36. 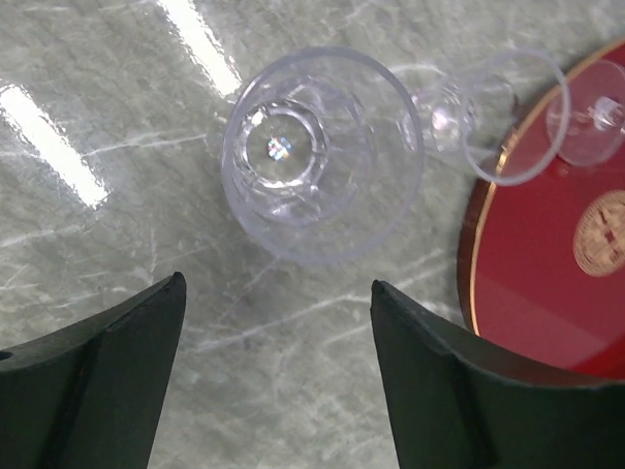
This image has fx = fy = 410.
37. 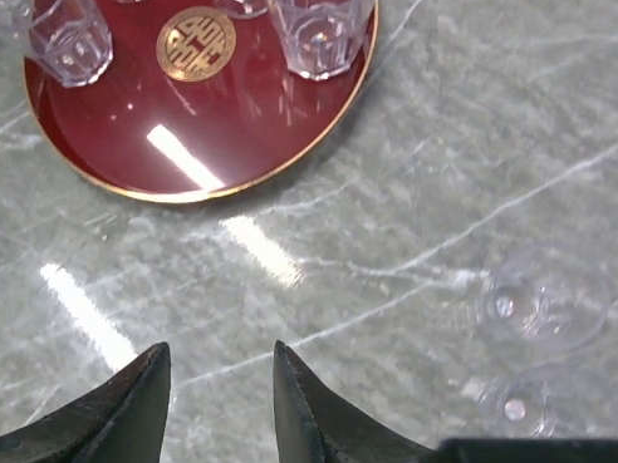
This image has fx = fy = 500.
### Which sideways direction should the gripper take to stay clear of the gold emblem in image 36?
left

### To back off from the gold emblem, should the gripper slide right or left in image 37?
right

